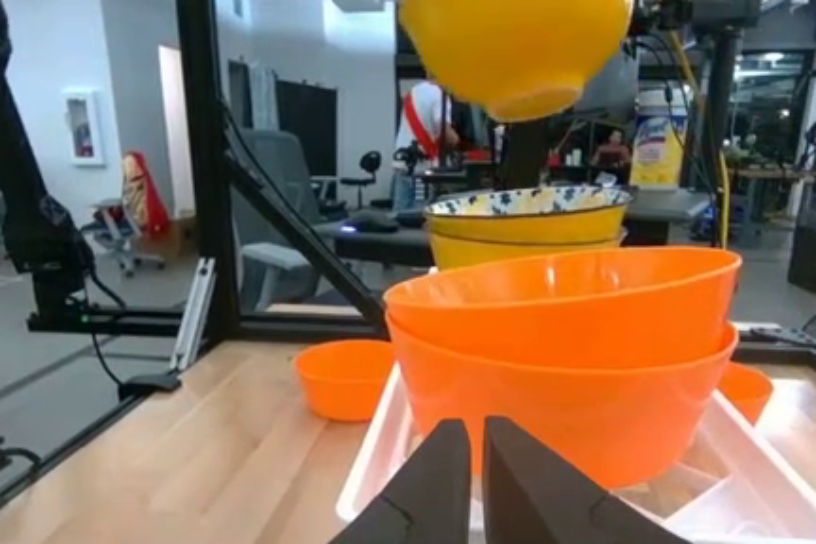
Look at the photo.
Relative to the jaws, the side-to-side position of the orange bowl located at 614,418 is 1.6 inches right.
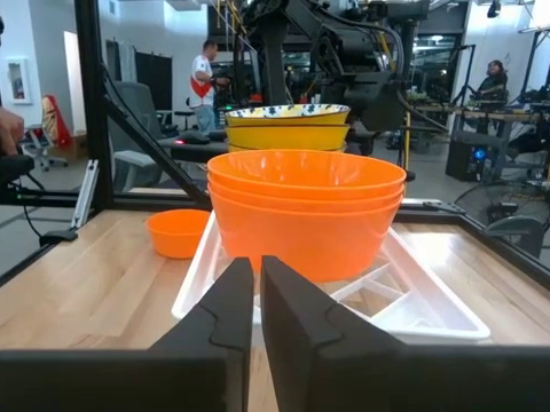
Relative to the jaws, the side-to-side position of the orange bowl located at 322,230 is 1.3 inches right.
